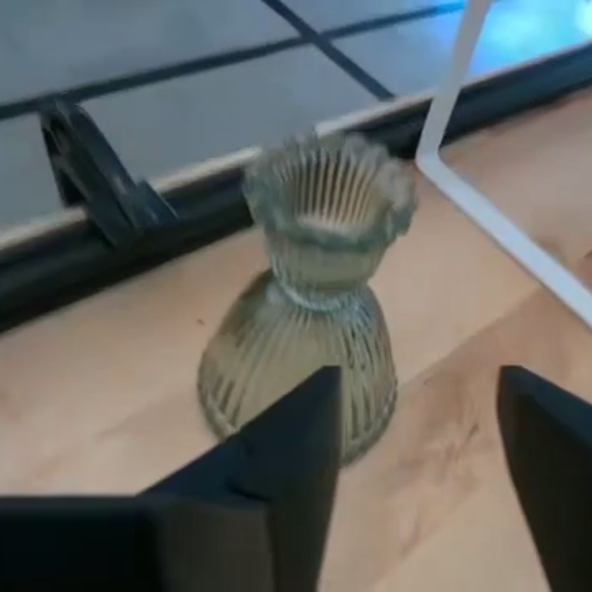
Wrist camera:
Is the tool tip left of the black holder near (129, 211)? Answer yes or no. no
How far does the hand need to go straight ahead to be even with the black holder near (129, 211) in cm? approximately 10.1 centimeters
